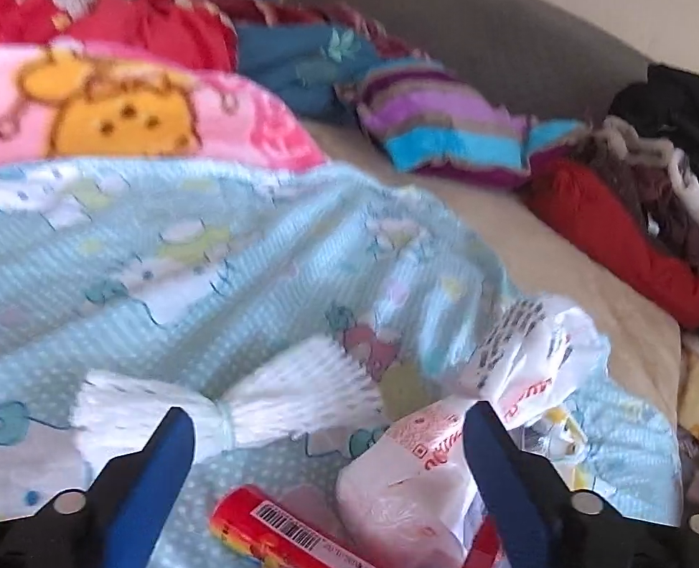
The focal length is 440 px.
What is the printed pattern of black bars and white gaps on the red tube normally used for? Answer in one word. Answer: Scanning
What depth would a depth sensor at the camera report for the spot at pixel [466, 221]? Use centimetres. A rough figure will do. Answer: 63 cm
The spot at pixel [552, 506] — depth? Use centimetres. A rough figure will do. Answer: 7 cm
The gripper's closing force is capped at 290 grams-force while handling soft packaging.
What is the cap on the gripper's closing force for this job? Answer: The closing force is capped at 290 grams-force.
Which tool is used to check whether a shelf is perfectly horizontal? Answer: A spirit level
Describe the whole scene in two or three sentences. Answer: A two-fingered gripper is held over a bed or couch covered with colourful, patterned fabrics. Below it lie a white mesh piece, a crumpled white bag with red print and a red tube. More pillows and bunched-up cloth are piled in the background.
Guess how far the red candy tube located at [324, 555] is from the lens. Use centimetres. A rough figure will do. Answer: 14 cm
Say which is nearer to the lens: the spot at pixel [244, 5] or the white plastic bag located at [405, 483]. Answer: The white plastic bag located at [405, 483]
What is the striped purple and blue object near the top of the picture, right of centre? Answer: It looks like a striped pillow or cushion.
